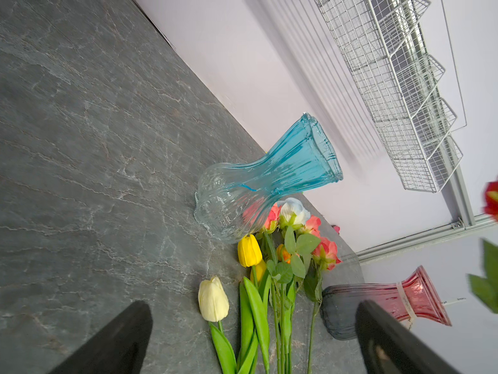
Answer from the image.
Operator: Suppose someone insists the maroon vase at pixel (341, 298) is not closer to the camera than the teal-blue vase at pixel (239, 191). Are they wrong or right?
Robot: Right
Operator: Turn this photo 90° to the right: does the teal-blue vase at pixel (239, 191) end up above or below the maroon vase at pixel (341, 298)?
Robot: Above
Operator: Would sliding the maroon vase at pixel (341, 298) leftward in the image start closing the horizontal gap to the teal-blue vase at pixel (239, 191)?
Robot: Yes
